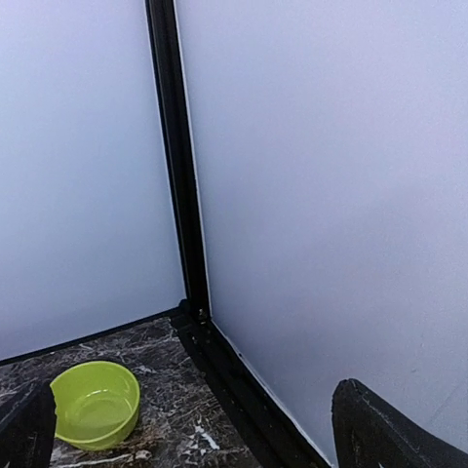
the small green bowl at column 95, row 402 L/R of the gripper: Left
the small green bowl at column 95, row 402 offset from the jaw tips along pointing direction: 6.7 inches
